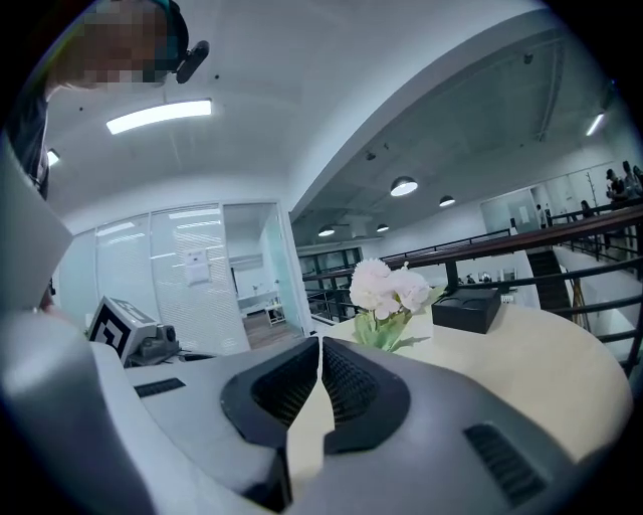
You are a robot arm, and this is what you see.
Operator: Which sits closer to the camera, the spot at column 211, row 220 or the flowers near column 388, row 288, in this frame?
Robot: the flowers near column 388, row 288
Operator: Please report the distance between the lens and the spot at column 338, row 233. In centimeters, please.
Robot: 491.6 cm
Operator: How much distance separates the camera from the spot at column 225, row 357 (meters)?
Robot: 0.065 m
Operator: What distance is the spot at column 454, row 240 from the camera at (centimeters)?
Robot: 430.1 cm
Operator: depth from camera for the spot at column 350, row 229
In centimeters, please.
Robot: 517.4 cm
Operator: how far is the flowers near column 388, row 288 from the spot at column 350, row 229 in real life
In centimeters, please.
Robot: 516.8 cm
